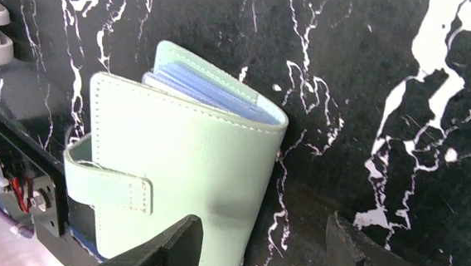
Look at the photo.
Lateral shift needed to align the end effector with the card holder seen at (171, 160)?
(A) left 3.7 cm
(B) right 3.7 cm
A
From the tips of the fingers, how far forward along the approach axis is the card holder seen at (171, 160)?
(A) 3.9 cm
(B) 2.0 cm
B
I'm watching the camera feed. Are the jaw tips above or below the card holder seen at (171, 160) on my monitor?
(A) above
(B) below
B
